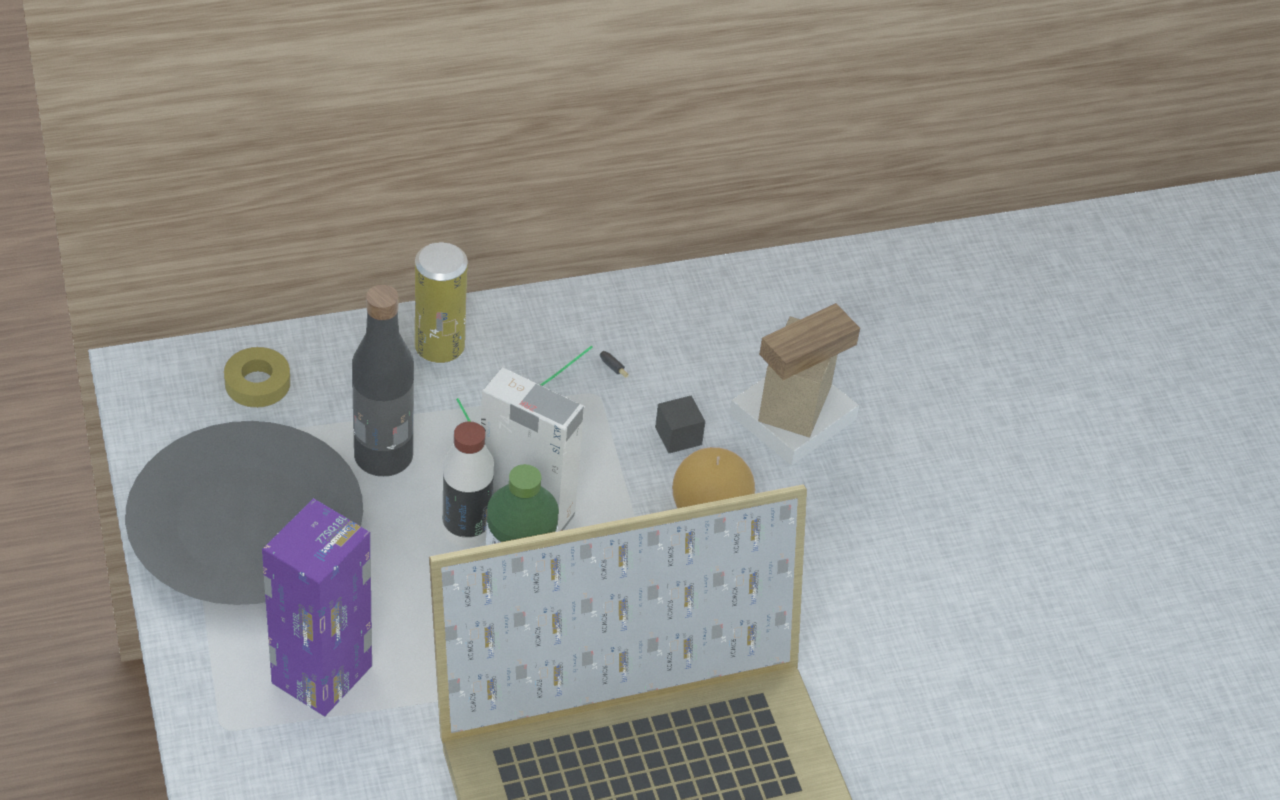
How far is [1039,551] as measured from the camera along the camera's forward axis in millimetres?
2439

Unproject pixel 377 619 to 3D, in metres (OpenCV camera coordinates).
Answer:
(-0.251, 0.210, 2.323)

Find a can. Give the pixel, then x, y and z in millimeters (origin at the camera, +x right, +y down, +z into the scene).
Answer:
(440, 302), at (-203, -99, 2472)

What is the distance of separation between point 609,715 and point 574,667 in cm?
6.8

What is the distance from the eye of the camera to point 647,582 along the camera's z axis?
2191 millimetres

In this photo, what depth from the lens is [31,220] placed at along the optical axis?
12.546 ft

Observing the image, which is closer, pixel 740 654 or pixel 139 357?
pixel 740 654

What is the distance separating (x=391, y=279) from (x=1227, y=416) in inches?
38.52

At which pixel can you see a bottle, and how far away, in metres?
(383, 390), 2.342 metres

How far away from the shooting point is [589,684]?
223.9 cm

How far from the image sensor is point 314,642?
2.165m

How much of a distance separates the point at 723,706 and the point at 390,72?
0.816 m

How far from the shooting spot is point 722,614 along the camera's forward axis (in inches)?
88.23

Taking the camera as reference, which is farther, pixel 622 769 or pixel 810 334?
pixel 810 334

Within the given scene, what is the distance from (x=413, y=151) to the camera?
2731 millimetres

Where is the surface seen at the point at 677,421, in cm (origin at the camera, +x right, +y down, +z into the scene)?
(3.8, 2.2, 246.8)

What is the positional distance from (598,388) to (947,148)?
671mm

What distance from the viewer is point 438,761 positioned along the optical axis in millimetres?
2224

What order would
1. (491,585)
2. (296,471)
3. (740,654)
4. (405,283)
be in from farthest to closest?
(405,283), (296,471), (740,654), (491,585)
